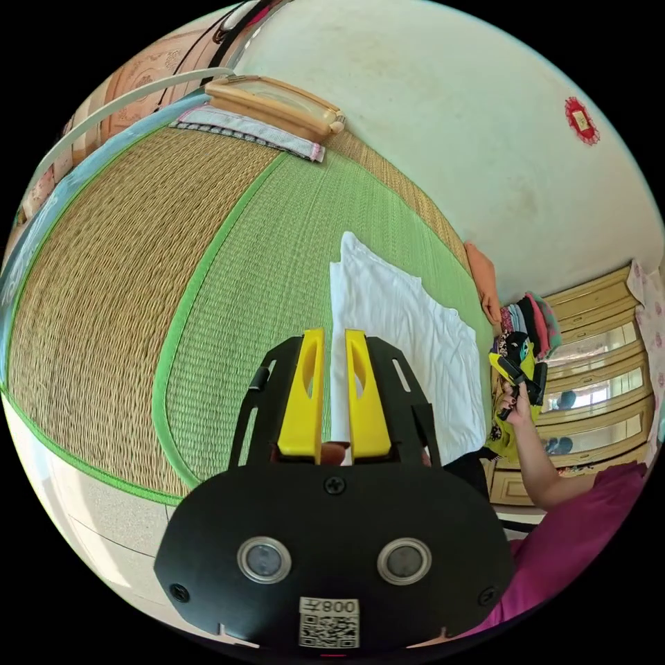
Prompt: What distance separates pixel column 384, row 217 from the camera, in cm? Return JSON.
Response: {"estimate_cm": 42.1}

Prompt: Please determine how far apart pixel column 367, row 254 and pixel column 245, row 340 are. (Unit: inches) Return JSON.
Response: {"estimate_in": 9.9}

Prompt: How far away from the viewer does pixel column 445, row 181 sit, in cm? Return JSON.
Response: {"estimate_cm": 59.5}

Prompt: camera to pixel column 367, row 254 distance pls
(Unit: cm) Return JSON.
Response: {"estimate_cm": 32.3}

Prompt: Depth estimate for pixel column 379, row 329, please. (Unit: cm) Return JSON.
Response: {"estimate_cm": 29.0}

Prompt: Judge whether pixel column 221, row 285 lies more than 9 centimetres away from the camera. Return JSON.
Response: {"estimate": true}

